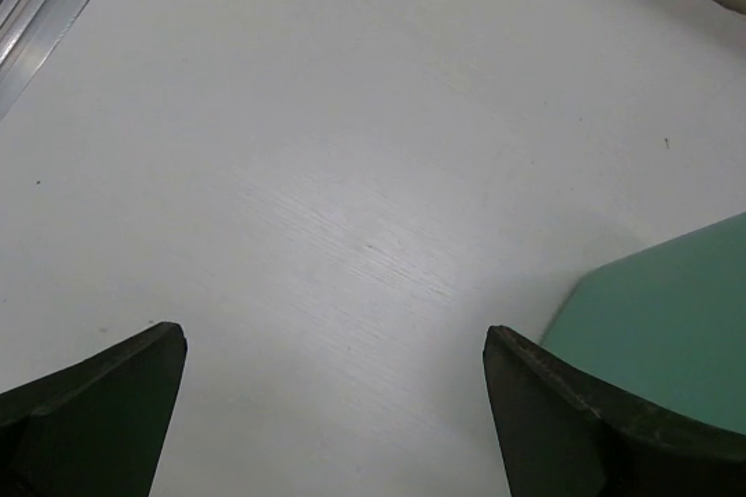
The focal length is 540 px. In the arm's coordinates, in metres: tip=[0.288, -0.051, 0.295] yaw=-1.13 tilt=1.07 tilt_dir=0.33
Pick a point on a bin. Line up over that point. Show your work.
Bin: pixel (706, 314)
Where the gripper would land: (274, 359)
Error right in the image ≈ 0.204 m
Error up in the image ≈ 0.019 m
Image right, in the arm's axes = (cos(yaw), sin(yaw)) = (cos(-1.13), sin(-1.13)) = (0.427, -0.904)
Image up, in the arm's axes = (-sin(yaw), cos(yaw)) = (0.904, 0.427)
Move = error right × image right + error up × image up = 0.204 × (0.427, -0.904) + 0.019 × (0.904, 0.427) = (0.104, -0.176) m
Target = tip + move = (0.288, -0.051) + (0.104, -0.176) = (0.392, -0.227) m
Distance to move = √(0.104² + (-0.176)²) = 0.204 m
Lined up before the move (within 0.02 m)? 0.204 ≥ 0.02, so no
